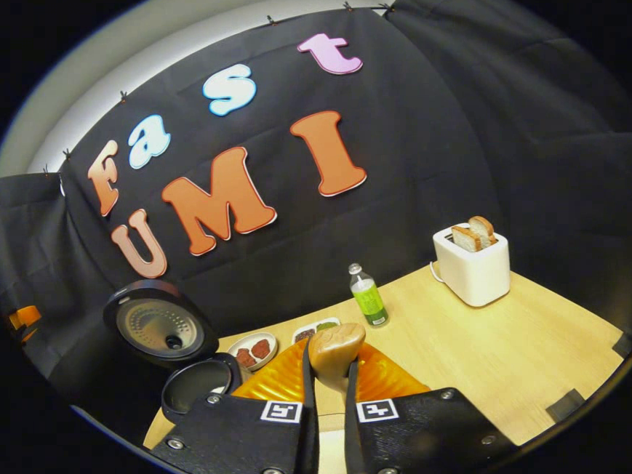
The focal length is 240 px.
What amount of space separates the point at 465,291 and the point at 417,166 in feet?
1.621

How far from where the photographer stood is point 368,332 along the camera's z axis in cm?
56.1

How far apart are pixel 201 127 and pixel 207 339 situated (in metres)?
0.751

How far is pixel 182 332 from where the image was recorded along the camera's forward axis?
0.404m

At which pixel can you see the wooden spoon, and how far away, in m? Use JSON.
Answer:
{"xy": [335, 350], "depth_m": 0.102}

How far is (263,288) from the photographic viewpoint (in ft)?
2.698

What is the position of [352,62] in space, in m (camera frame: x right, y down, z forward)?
(0.122, -0.717, 0.603)

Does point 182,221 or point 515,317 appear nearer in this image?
point 515,317

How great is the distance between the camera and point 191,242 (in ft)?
2.531

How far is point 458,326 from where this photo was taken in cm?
40.2

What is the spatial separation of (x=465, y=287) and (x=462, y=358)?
192 millimetres

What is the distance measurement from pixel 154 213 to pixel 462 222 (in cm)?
118.8

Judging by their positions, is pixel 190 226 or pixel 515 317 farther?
pixel 190 226

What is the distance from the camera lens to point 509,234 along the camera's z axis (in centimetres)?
67.5

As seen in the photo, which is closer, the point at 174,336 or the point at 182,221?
the point at 174,336

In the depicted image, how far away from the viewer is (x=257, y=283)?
2.681ft

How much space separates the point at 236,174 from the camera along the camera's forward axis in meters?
0.708

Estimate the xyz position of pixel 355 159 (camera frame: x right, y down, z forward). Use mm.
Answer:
(125, -284, 704)
